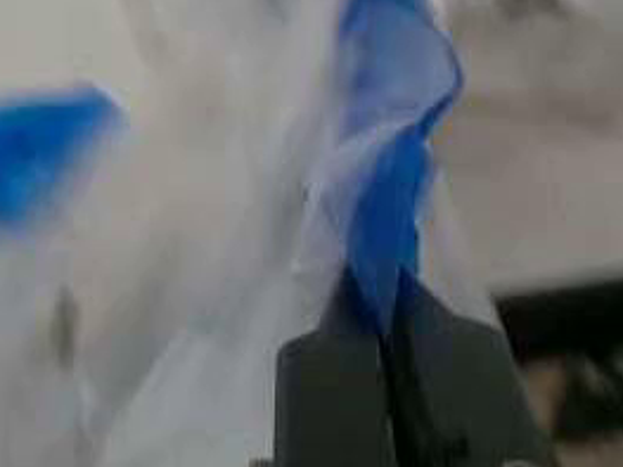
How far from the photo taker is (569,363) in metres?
0.561

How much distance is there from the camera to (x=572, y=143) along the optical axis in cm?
49.7

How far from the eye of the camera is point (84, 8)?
569 millimetres

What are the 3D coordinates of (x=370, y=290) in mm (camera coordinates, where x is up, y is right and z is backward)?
(-7, 9, -123)

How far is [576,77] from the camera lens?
35.3cm

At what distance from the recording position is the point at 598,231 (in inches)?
20.45

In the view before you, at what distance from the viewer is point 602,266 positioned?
1.740 feet

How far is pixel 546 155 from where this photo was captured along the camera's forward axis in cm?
50.6

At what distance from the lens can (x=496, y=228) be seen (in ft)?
1.779

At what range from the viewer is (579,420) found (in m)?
0.527
